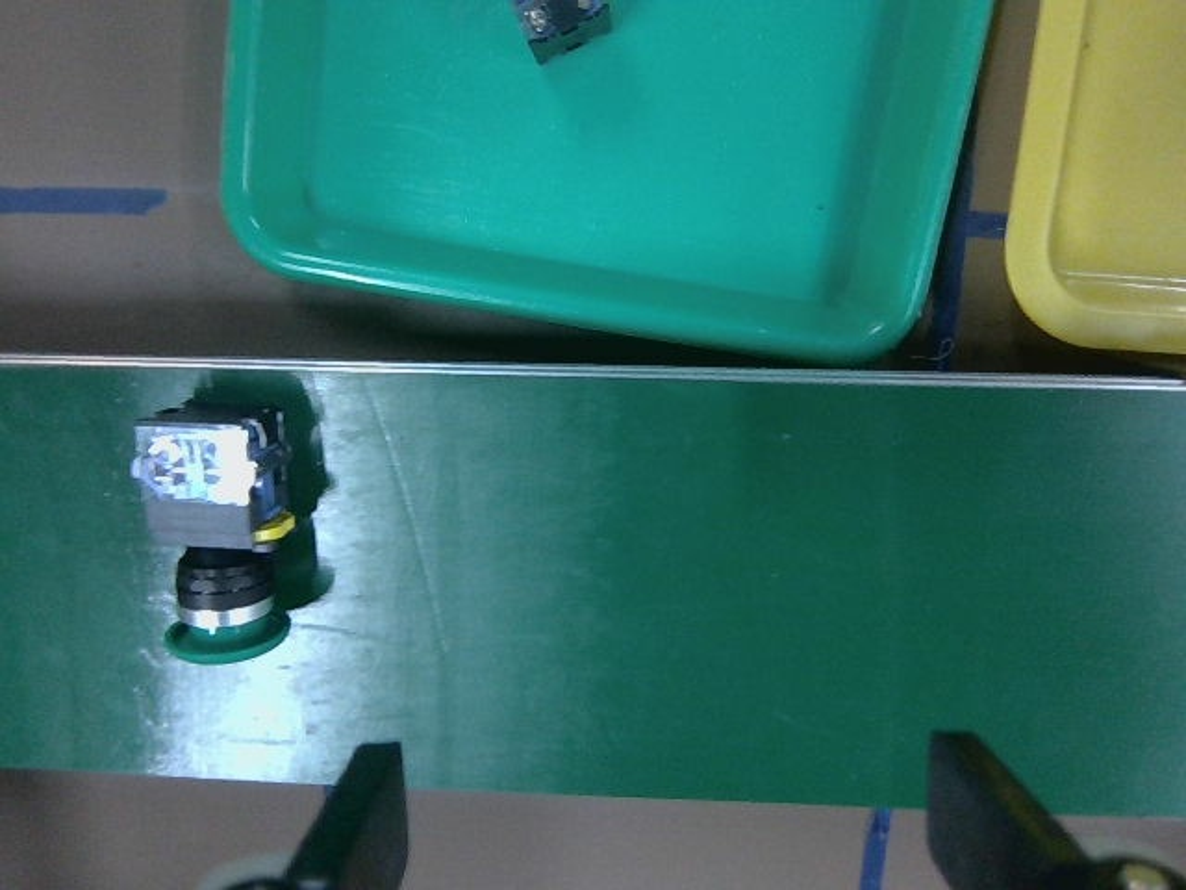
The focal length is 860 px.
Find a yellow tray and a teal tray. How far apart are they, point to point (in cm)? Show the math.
Yellow tray: at (1097, 217), depth ~ 31.4 cm
Teal tray: at (723, 175), depth ~ 31.8 cm
Difference across the image ~ 13.7 cm
Depth difference = 31.8 - 31.4 = 0.4 cm
Distance = sqrt(difference across the image**2 + depth difference**2) = sqrt(13.7**2 + 0.4**2) = 13.7 cm
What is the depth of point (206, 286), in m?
0.340
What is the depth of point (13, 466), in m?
0.284
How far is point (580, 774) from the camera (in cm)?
30.0
